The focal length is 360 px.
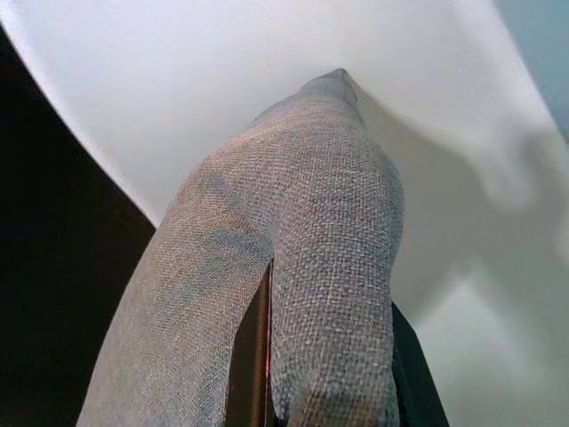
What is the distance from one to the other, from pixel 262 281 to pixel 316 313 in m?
0.021

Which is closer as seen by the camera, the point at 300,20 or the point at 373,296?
the point at 373,296

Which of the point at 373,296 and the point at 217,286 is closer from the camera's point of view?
the point at 373,296

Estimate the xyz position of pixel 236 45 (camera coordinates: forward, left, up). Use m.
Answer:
(0.262, 0.035, 0.119)

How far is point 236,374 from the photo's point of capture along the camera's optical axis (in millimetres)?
68

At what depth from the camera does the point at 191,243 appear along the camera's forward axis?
13.8 centimetres

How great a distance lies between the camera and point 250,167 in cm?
12.1

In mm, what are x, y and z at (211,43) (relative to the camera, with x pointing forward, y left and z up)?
(264, 54, 122)

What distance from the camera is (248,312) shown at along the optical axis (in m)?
0.078

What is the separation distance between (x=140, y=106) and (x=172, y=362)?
0.248 metres

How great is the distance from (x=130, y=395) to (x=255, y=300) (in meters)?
0.090

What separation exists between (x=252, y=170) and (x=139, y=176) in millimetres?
240

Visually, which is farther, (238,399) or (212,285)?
(212,285)

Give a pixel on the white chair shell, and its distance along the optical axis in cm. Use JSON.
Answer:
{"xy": [222, 79], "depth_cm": 27.9}

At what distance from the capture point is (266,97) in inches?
11.16

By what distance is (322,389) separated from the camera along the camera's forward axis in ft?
0.197

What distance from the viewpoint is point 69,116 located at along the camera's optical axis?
31.5cm

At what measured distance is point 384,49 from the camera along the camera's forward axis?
24.7cm

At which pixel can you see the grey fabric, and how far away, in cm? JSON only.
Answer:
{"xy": [302, 250], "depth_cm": 7.5}
